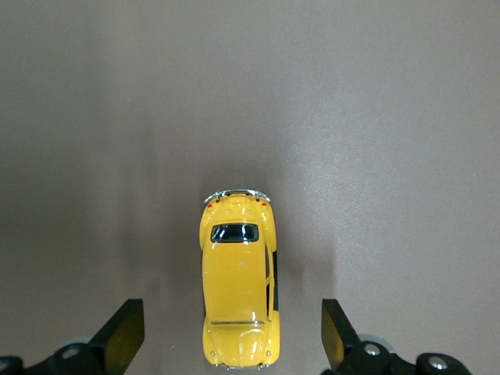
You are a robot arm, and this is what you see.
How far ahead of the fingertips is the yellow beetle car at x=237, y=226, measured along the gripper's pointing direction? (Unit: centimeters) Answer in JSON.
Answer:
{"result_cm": 0.9}
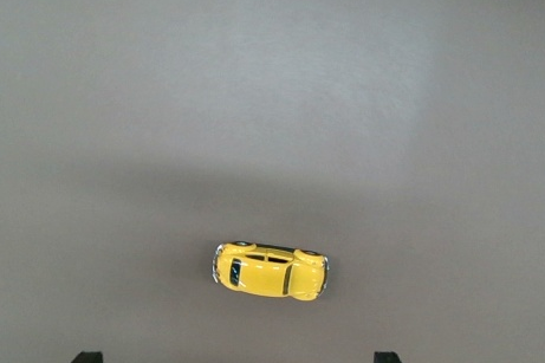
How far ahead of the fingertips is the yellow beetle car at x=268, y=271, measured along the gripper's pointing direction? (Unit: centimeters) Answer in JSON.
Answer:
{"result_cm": 26.3}
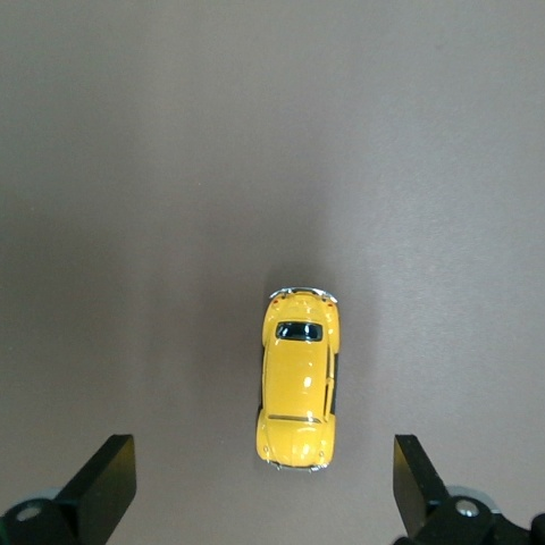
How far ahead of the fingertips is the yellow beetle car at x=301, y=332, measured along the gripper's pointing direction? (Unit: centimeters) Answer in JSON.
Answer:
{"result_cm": 8.7}
